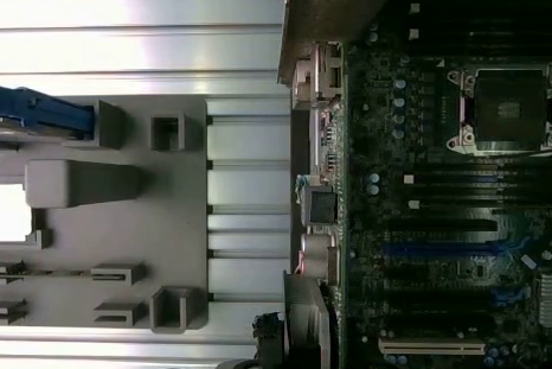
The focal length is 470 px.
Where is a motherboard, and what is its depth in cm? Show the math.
Location: (493, 169)
Opposite edges: (484, 20), (502, 368)
Size in the image = sqrt((502 - 484)^2 + (368 - 20)^2) = 348 px
True size ≈ 28.9 cm
Depth = focal length * true size / size in the image = 470 * 28.9 / 348 = 39.0 cm
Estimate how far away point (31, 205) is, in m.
0.277
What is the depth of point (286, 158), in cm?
41.3
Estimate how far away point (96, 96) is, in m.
0.418
